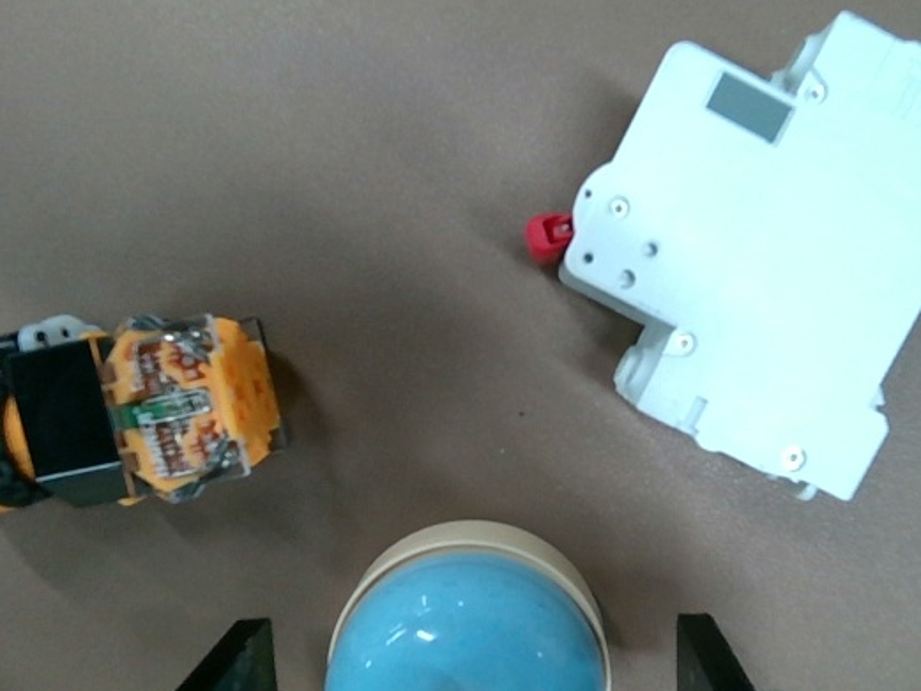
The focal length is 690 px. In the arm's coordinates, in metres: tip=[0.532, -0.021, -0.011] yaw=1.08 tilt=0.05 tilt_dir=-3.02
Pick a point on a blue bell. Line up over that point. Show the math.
Blue bell: at (465, 674)
Where the gripper would land: (475, 628)
Gap right in the picture ≈ 0.001 m
Gap up in the picture ≈ 0.009 m (measured in the arm's xy plane; from this camera angle, the point appears below the landing spot)
Picture right, in the arm's axes = (cos(yaw), sin(yaw)) = (cos(1.08), sin(1.08)) = (0.471, 0.882)
Picture up, in the arm's axes = (-sin(yaw), cos(yaw)) = (-0.882, 0.471)
Move = gap right × picture right + gap up × picture up = 0.001 × (0.471, 0.882) + 0.009 × (-0.882, 0.471) = (-0.007, 0.005) m
Goal = tip + move = (0.532, -0.021) + (-0.007, 0.005) = (0.525, -0.016) m
Distance to move = √((-0.007)² + 0.005²) = 0.009 m
Already lined up (within 0.02 m)? 0.009 < 0.02, so yes
